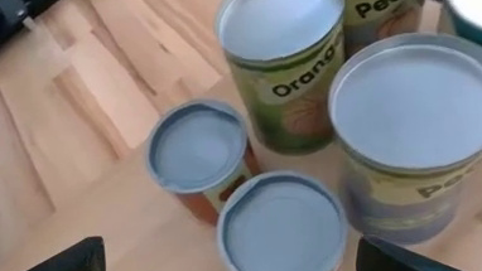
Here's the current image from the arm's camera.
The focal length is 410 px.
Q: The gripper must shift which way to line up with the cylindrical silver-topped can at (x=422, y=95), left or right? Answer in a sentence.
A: Compared with the jaws, the cylindrical silver-topped can at (x=422, y=95) is off to the right.
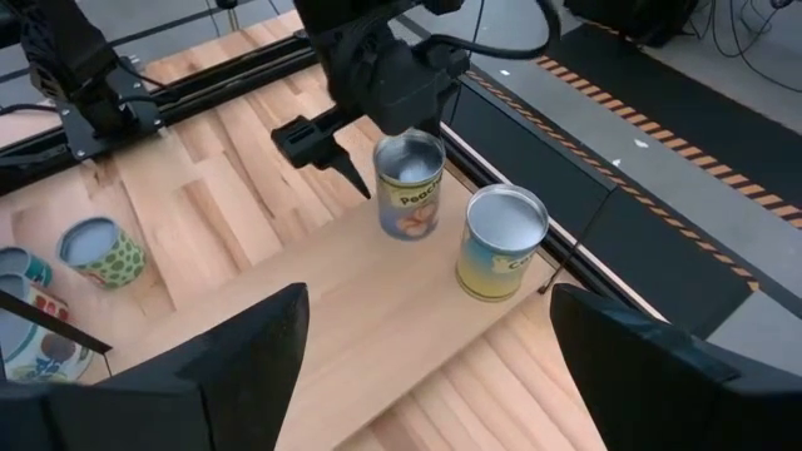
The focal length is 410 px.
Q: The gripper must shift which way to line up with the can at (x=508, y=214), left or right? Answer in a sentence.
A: Compared with the jaws, the can at (x=508, y=214) is off to the right.
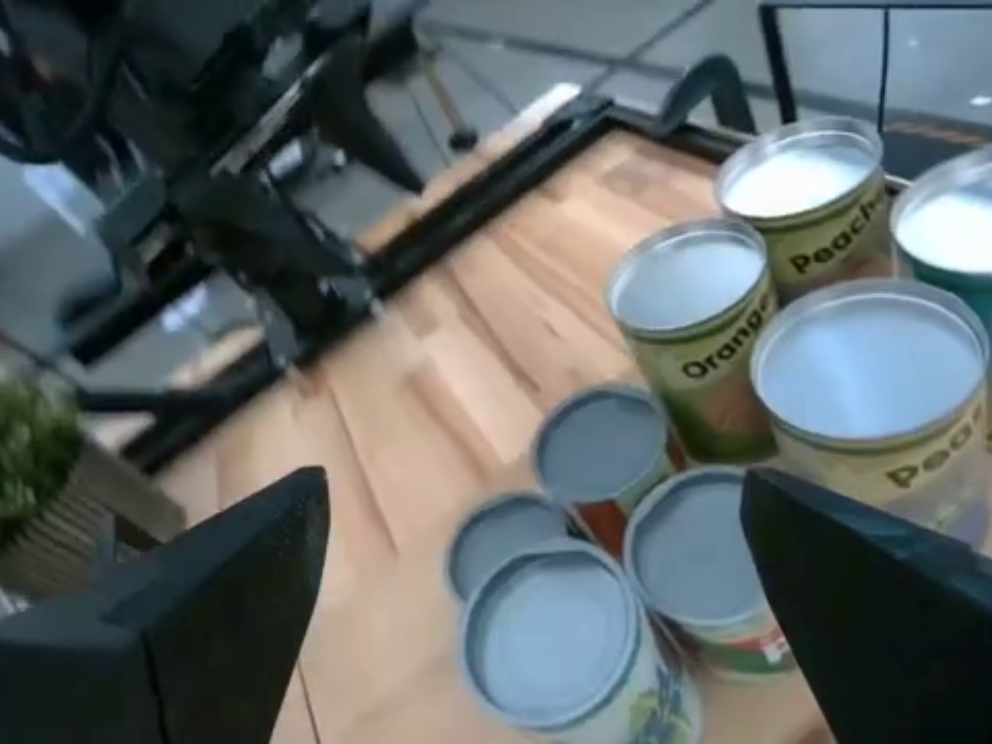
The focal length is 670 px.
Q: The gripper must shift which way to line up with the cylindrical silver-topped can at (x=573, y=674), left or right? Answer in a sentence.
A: Compared with the jaws, the cylindrical silver-topped can at (x=573, y=674) is off to the right.
